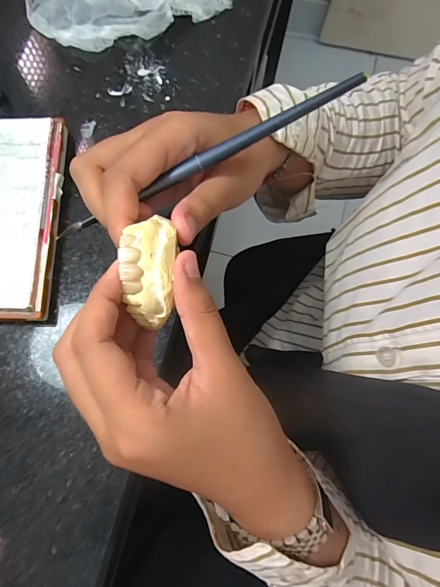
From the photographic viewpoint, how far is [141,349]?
189mm

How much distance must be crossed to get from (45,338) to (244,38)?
0.285 metres

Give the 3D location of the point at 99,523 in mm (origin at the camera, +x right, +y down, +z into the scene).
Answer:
(-75, 142, 213)

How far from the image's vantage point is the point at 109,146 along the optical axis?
0.180 metres

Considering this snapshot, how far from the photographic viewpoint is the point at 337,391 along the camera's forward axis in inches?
9.46

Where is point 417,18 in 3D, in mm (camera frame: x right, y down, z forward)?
(557, -787, 1166)

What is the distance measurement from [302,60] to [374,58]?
0.717 ft

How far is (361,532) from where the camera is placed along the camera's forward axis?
21.8cm

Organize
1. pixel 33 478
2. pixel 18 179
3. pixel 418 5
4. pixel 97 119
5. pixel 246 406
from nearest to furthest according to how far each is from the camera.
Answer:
1. pixel 246 406
2. pixel 33 478
3. pixel 18 179
4. pixel 97 119
5. pixel 418 5

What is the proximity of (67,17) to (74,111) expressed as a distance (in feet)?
0.298

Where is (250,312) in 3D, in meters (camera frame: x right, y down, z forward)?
(0.043, 0.031, 0.584)

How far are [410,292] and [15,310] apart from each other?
23.5 cm

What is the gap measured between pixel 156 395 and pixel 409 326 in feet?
0.462

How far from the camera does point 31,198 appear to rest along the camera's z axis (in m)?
0.246

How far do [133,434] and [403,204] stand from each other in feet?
0.651

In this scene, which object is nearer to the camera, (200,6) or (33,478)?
(33,478)

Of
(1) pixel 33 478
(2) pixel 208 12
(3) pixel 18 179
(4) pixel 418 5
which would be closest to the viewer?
(1) pixel 33 478

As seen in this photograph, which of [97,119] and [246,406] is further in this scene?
[97,119]

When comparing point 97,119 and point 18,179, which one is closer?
point 18,179

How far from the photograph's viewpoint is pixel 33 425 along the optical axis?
0.736ft

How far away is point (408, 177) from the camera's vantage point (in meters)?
0.230

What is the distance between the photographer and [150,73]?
0.987 ft

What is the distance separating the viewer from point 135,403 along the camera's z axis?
13.4 cm
